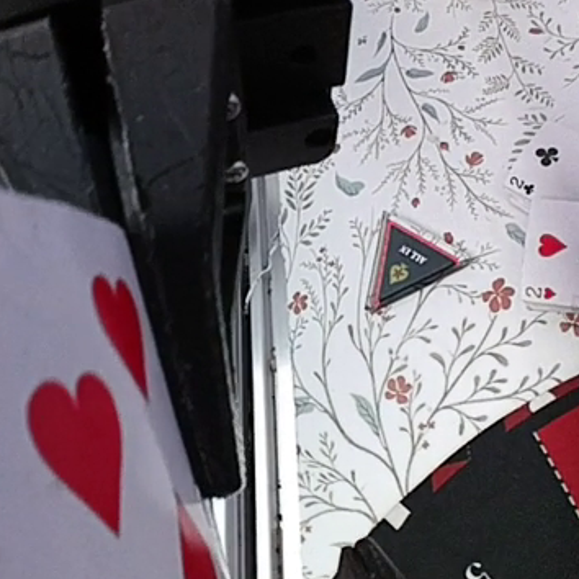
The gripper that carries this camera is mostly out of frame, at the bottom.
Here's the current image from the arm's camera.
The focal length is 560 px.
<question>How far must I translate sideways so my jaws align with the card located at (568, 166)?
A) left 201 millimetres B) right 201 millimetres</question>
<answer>B)</answer>
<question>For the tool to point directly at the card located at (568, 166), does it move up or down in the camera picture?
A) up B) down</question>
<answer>A)</answer>
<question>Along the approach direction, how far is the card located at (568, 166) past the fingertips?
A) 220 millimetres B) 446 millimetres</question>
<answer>A)</answer>
